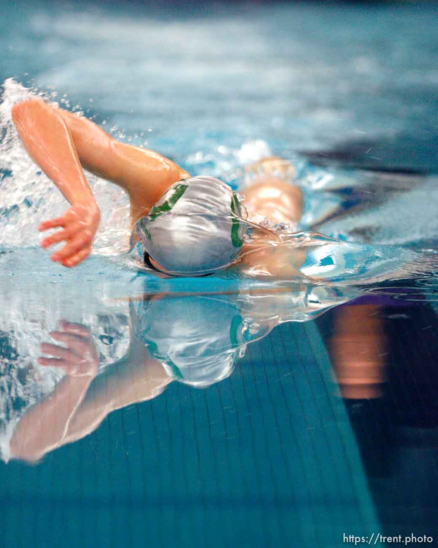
Of point column 152, row 363 and the white swim cap @ column 193, row 227, the one in front from the camera's view is point column 152, row 363.
Along the camera's viewing axis, point column 436, row 319 is 4.6 feet out.
The straight-line distance between point column 436, row 319 and the white swim cap @ column 193, row 227 is 1.4 feet.
Going straight from point column 425, row 316 to point column 152, row 363 covers 1.5 feet.
